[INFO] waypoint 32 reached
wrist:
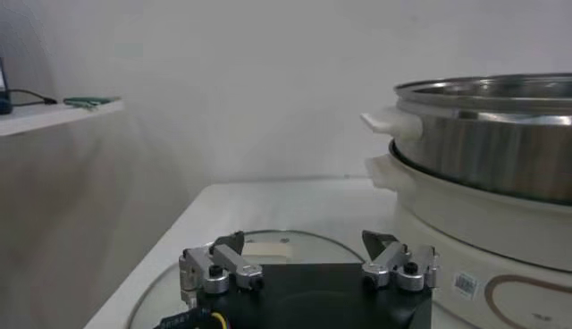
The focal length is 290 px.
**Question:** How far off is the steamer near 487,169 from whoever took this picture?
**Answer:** 224 mm

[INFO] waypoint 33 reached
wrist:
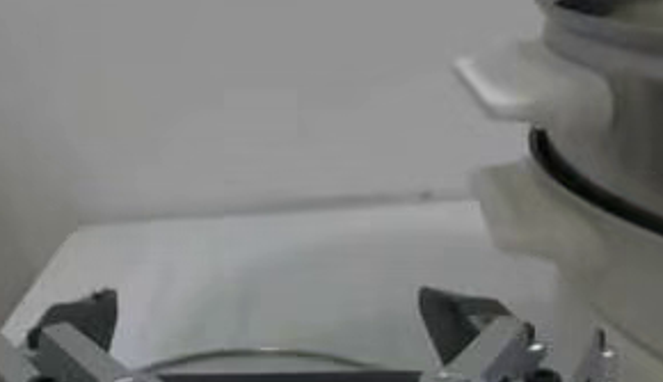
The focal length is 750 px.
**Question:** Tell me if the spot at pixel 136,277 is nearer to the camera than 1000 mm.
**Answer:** yep

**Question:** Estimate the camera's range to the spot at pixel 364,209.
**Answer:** 684 mm

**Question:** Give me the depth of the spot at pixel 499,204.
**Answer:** 356 mm

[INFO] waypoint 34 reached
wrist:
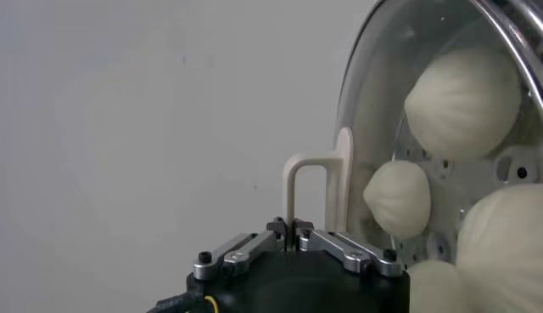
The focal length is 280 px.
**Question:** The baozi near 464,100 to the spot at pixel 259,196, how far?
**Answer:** 393 mm

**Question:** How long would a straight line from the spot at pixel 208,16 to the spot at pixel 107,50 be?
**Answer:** 191 mm

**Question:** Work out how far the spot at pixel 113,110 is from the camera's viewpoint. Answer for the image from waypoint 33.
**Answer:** 669 mm

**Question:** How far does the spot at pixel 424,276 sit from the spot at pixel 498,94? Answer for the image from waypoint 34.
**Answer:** 139 mm

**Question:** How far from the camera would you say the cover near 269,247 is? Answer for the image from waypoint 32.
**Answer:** 427 mm

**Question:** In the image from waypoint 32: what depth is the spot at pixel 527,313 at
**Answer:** 234 mm

